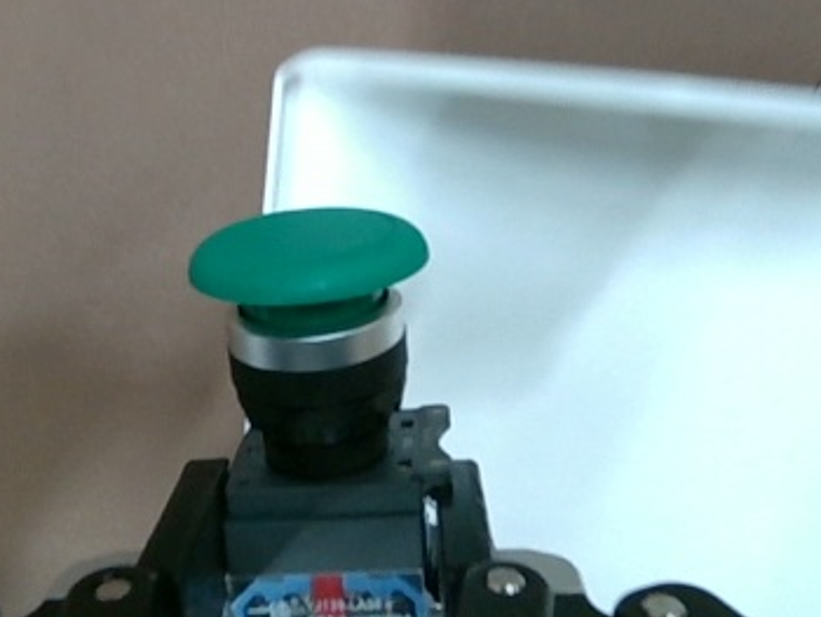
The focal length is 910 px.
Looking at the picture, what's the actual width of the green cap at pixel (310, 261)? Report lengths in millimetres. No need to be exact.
37
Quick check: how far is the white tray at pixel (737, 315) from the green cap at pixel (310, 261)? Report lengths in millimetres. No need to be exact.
173
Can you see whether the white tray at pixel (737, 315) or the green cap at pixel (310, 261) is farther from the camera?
white tray
